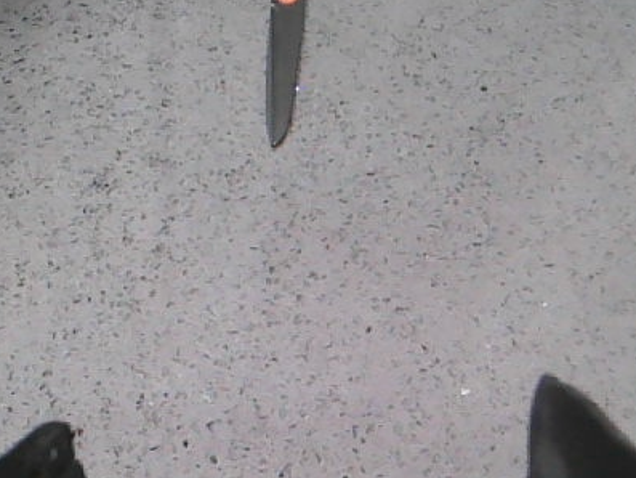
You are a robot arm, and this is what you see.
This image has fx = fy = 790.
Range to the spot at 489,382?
Its depth is about 27.3 centimetres.
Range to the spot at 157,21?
Its depth is about 34.1 centimetres.
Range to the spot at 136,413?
Its depth is about 24.9 centimetres.
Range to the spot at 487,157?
Its depth is about 32.6 centimetres.
